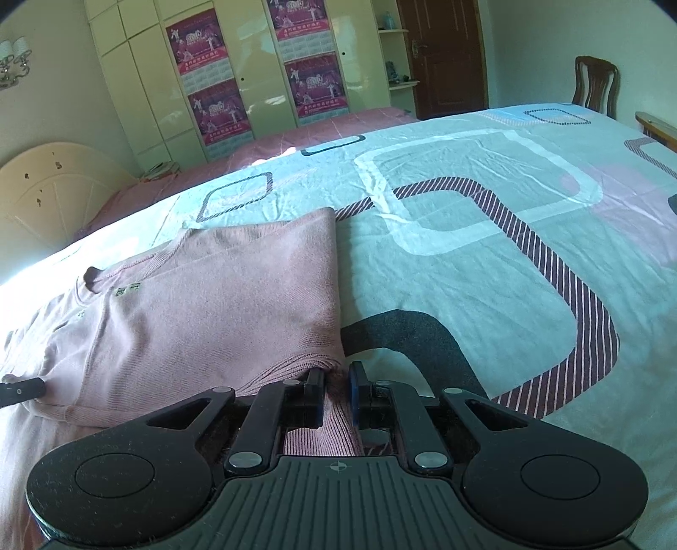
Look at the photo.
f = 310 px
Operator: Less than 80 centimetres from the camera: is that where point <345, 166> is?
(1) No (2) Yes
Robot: (2) Yes
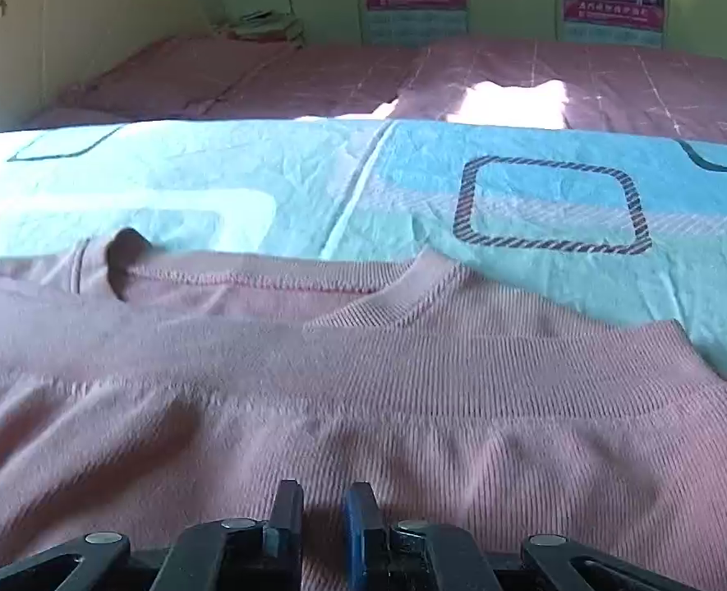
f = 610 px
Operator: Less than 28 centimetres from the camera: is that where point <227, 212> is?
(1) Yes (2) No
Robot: (2) No
